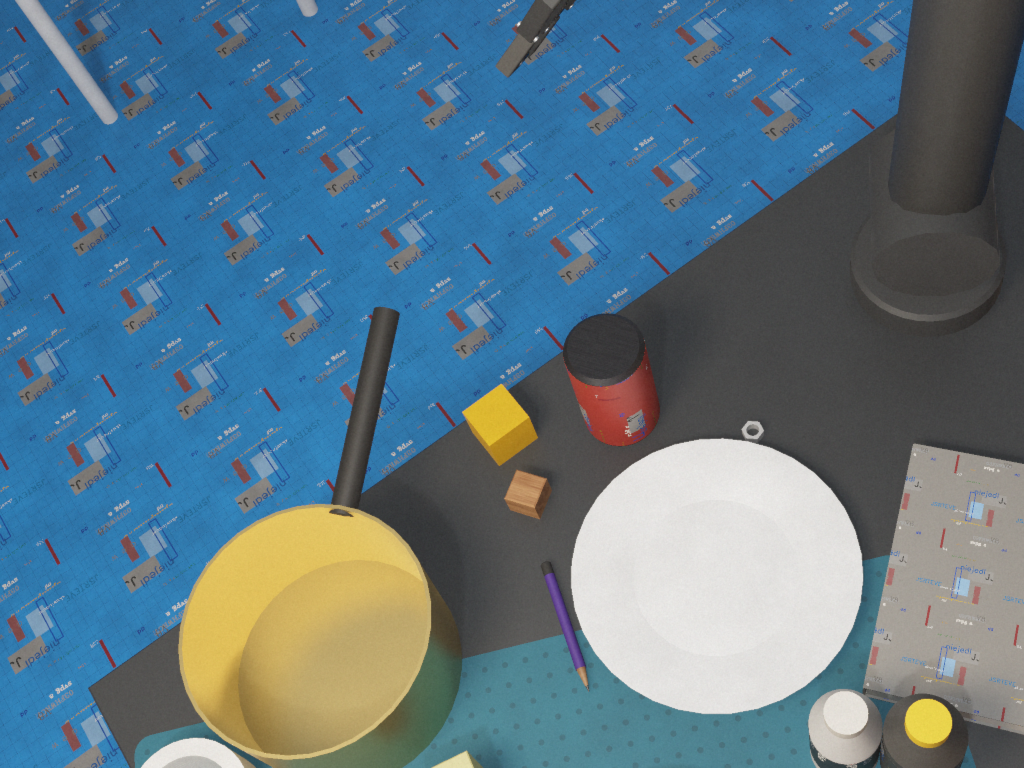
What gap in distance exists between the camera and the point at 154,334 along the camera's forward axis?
2.170 metres

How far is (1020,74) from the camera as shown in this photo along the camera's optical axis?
2080mm

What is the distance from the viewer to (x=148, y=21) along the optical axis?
97.54 inches

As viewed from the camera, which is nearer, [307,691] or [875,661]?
[875,661]

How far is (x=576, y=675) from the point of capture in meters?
1.143

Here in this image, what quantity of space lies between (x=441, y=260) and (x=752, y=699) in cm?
115.8

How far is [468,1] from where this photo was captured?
2354 mm

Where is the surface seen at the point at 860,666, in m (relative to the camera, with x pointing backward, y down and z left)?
(-1.103, 0.218, -0.269)

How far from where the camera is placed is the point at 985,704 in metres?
1.050

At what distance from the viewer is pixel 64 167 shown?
236.1cm

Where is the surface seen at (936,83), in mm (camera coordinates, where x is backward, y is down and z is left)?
(-972, -204, -288)

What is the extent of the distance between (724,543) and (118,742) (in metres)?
0.530

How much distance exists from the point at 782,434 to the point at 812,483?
0.060 meters

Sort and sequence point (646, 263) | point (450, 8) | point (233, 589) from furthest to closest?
1. point (450, 8)
2. point (646, 263)
3. point (233, 589)

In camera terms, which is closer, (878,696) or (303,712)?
(878,696)

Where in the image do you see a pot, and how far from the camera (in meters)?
(324,623), 1.202 meters

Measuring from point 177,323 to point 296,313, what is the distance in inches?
7.46

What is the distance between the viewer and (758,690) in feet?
3.592
